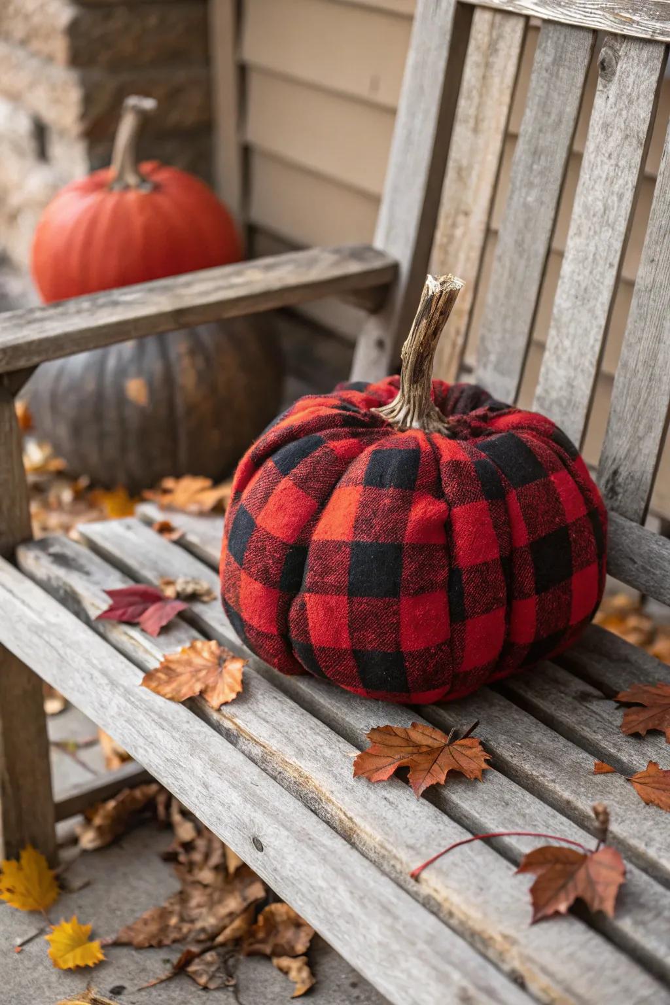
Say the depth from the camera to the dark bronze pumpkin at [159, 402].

about 188 centimetres

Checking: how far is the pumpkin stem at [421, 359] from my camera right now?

about 115 centimetres

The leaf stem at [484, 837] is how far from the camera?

about 105 centimetres

